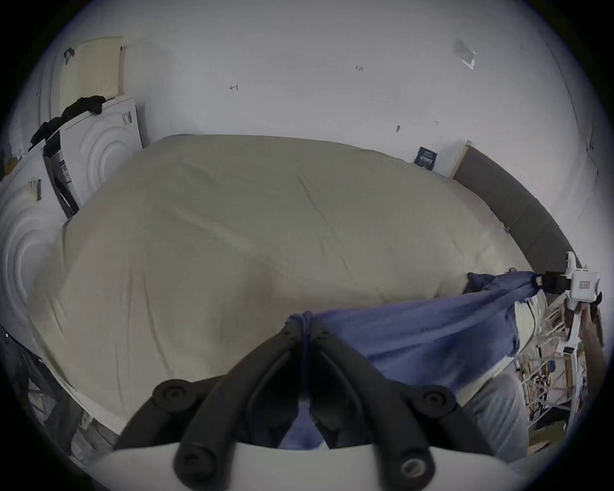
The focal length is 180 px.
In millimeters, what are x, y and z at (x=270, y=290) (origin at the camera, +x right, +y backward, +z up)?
(-56, -272, -69)

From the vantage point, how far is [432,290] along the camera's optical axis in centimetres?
32.3

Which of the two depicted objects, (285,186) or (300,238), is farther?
(285,186)

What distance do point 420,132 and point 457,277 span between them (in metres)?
1.049

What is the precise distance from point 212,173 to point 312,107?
70.2cm

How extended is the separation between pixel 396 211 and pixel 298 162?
37.5 cm

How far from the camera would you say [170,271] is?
0.841ft

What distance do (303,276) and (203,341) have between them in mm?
185

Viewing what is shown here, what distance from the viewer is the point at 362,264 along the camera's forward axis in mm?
339

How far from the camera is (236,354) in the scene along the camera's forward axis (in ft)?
0.658

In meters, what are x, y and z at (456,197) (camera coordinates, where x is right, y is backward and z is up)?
(0.791, -0.736, 0.257)

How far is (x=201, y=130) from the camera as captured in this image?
2.717 ft

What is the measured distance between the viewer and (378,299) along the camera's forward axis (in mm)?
292

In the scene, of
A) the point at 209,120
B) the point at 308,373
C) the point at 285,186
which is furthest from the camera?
the point at 209,120

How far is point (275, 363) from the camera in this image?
0.224 feet

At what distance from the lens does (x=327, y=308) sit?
0.882ft

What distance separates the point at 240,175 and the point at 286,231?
0.268 m

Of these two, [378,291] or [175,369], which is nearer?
[175,369]

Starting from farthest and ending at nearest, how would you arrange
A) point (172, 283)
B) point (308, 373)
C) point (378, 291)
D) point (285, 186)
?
point (285, 186), point (378, 291), point (172, 283), point (308, 373)

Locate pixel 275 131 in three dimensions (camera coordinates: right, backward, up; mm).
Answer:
(-181, -897, 646)

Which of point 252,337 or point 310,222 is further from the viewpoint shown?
point 310,222

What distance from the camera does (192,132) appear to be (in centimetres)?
82.4

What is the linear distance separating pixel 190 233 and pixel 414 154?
1.341m
